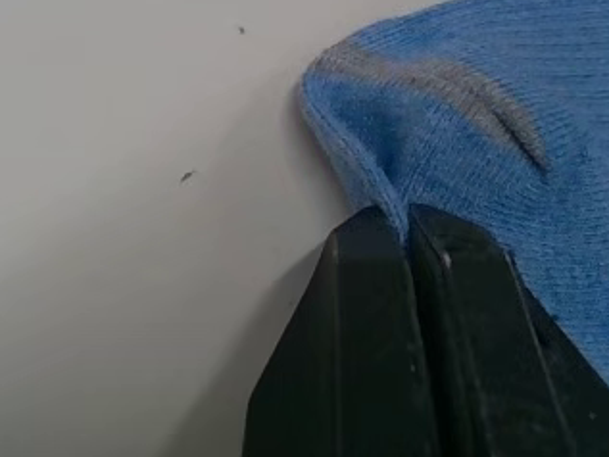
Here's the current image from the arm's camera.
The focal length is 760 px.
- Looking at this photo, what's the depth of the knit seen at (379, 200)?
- Depth: 9.7 cm.
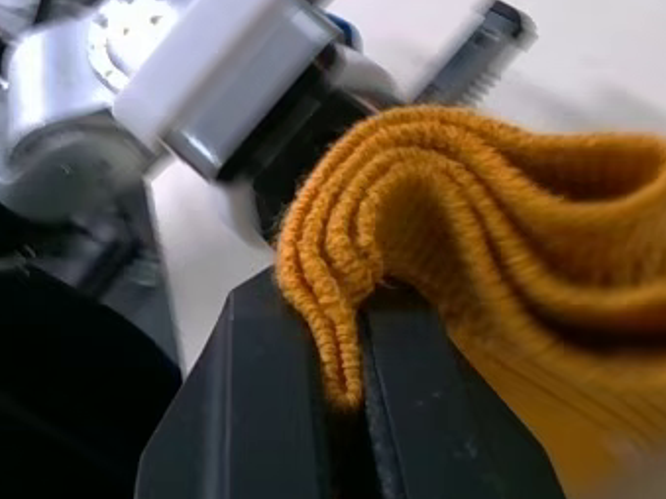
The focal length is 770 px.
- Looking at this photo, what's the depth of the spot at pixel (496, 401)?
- Depth: 7.0 cm.
